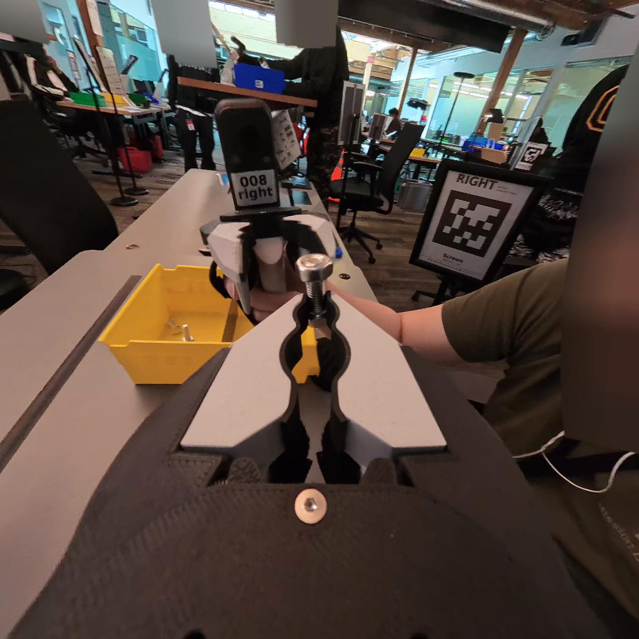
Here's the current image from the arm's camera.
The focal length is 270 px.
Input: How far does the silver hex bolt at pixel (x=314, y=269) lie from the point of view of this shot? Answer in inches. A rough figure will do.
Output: about 5 in
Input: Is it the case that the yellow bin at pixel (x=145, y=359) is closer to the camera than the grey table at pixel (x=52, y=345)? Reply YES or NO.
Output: YES
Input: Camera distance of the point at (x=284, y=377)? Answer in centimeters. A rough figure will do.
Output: about 8 cm
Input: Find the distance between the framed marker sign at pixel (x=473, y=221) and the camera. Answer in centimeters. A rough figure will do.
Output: about 74 cm
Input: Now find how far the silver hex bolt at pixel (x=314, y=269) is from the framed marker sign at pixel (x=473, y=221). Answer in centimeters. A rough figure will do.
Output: about 78 cm
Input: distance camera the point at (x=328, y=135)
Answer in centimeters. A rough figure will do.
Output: about 186 cm
